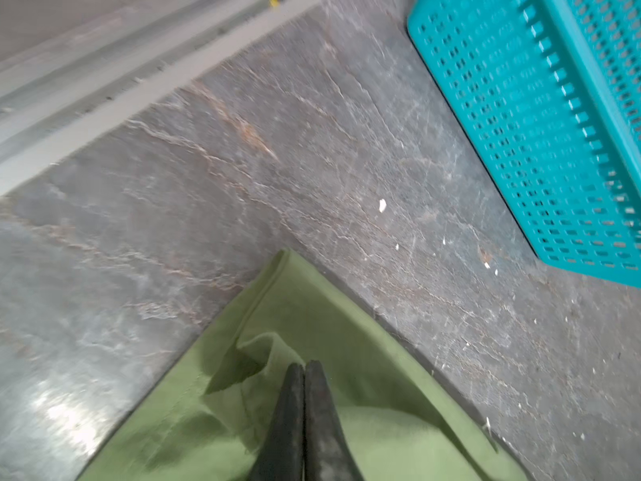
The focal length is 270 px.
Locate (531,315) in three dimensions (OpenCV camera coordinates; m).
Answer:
(0.218, 0.072, 0.294)

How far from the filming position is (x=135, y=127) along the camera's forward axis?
150 millimetres

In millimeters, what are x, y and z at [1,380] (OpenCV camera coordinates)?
(-149, 61, 119)

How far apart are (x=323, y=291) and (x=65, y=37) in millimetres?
215

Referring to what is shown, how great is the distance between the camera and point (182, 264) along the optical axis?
0.512 ft

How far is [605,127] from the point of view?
17.6 centimetres

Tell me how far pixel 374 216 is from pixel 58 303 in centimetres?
20.3

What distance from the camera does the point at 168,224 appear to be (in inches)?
6.07

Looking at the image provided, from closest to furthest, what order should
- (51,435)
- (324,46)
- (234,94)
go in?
(51,435) → (234,94) → (324,46)

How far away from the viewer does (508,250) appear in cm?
28.8

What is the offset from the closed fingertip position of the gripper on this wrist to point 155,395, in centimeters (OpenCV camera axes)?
(-8.3, 3.1, 4.7)

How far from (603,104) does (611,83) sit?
0.25 m

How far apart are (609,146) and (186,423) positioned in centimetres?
30.9

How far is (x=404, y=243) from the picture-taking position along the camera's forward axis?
23.0cm

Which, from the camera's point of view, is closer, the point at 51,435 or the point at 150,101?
the point at 51,435

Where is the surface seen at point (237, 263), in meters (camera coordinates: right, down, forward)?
(-0.053, 0.013, 0.170)

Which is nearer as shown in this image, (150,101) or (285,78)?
(150,101)

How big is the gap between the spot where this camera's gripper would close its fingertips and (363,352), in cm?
10.9

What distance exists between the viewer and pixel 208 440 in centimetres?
15.1

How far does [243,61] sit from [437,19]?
163 mm

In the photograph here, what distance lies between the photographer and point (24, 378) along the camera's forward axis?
12.2cm

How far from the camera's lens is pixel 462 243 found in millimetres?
260

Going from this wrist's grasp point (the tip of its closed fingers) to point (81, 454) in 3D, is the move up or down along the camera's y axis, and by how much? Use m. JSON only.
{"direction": "down", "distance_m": 0.051}

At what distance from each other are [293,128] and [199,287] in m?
0.12

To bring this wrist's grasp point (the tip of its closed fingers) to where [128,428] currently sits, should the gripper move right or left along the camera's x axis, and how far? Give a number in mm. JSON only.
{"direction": "left", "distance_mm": 93}

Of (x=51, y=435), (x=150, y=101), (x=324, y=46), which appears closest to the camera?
(x=51, y=435)

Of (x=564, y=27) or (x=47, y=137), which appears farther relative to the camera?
(x=564, y=27)
